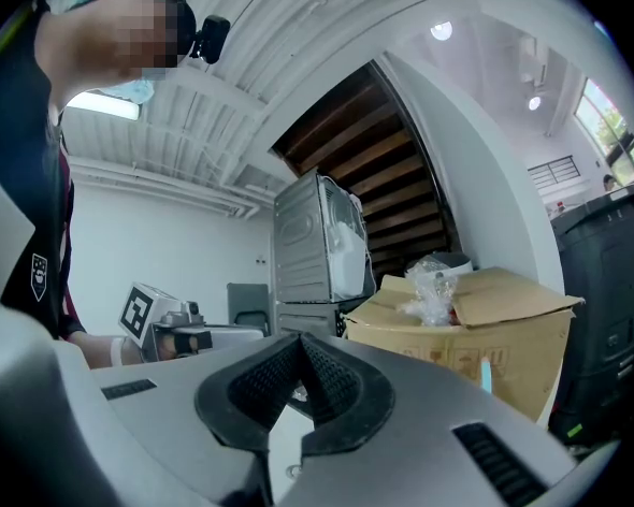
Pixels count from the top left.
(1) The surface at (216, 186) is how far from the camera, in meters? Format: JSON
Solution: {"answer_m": 2.11}
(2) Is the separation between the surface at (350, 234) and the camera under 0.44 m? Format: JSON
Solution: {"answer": false}
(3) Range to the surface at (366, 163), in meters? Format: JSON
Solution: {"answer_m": 1.49}
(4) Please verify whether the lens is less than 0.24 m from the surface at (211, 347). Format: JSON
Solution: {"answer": true}
